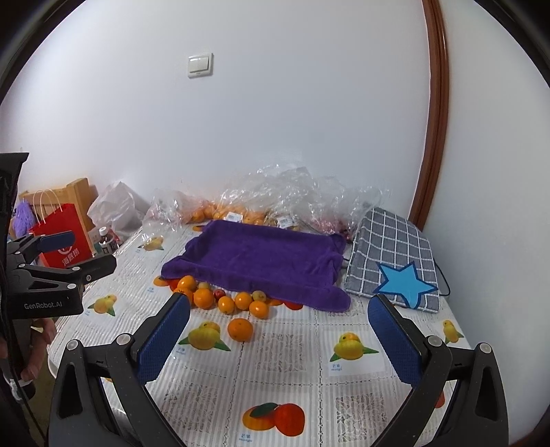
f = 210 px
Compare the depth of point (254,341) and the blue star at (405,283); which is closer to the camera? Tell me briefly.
Closer: point (254,341)
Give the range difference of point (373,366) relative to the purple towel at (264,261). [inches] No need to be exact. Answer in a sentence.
That's about -9 inches.
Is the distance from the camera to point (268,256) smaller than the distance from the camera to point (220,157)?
Yes
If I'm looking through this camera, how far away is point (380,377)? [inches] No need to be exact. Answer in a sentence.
It's roughly 10 inches from the lens.
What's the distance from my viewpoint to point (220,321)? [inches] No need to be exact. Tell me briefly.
14 inches from the camera.
